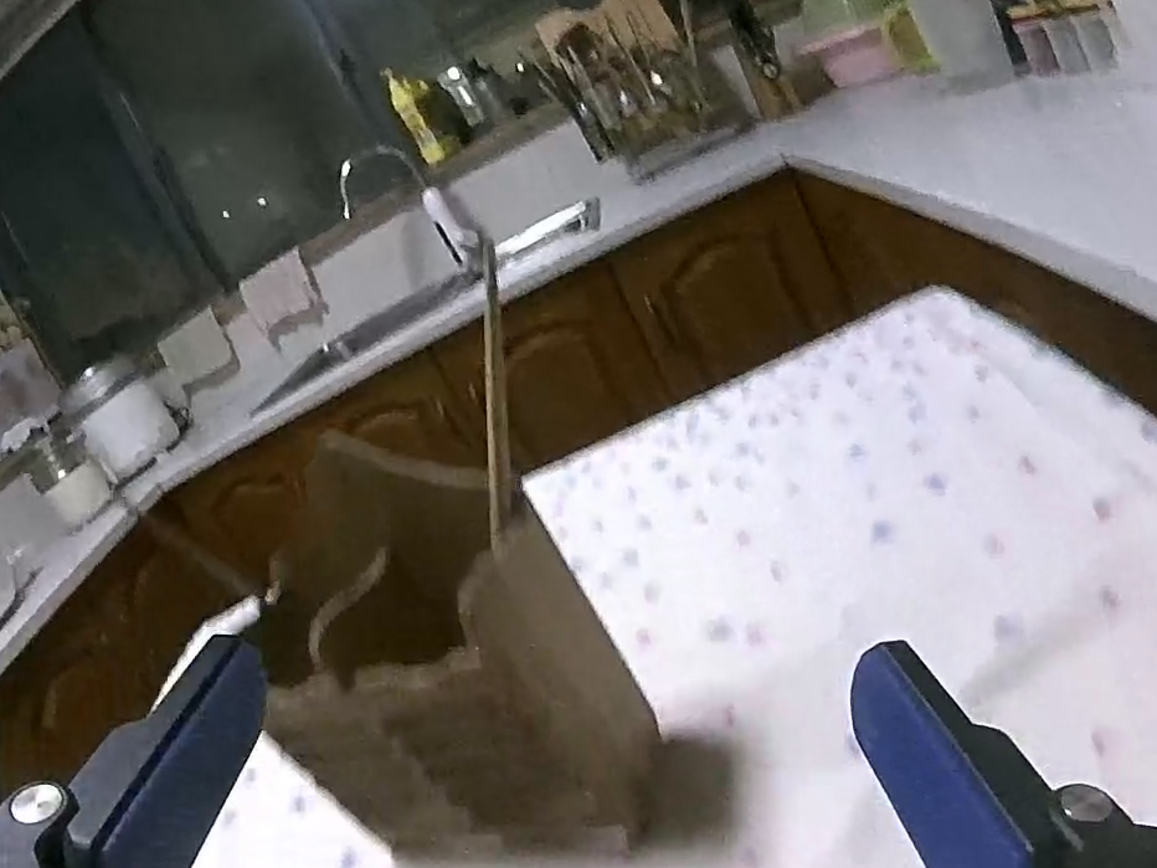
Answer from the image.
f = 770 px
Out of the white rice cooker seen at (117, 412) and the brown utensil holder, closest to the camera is the brown utensil holder.
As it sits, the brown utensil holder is 16.6cm tall.
